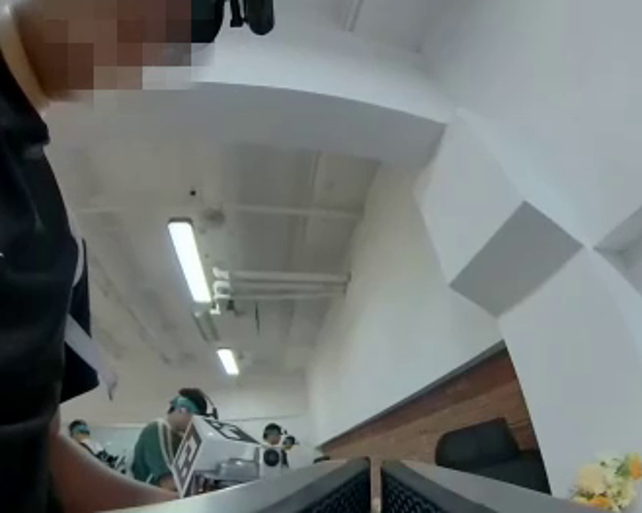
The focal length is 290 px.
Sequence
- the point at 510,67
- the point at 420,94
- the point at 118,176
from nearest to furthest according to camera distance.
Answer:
the point at 510,67, the point at 420,94, the point at 118,176

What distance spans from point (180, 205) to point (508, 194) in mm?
2623

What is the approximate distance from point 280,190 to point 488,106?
70.83 inches

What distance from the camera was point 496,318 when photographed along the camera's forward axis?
863 mm

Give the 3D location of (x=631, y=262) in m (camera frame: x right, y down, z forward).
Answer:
(0.837, -0.028, 0.544)

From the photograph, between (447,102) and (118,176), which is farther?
(118,176)

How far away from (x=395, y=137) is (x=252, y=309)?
108.97 inches

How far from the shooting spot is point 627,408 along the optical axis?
372 mm

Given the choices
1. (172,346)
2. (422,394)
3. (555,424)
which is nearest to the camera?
(555,424)

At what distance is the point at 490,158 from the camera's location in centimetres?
75.9

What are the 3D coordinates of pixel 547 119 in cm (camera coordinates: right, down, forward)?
(66.2, -45.6, 72.4)

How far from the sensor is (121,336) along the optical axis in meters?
4.424

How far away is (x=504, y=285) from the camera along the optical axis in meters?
0.782

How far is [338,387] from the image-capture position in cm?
304.9

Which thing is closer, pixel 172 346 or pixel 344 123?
pixel 344 123

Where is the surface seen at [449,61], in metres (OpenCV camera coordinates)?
(0.585, -0.994, 1.278)

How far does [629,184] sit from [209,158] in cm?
247.3

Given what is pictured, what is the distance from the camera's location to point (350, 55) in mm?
1306

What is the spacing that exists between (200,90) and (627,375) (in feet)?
4.636

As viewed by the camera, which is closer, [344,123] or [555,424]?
[555,424]

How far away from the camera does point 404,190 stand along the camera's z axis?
1776mm

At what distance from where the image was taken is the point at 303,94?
95.0cm

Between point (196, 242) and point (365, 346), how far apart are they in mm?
1616
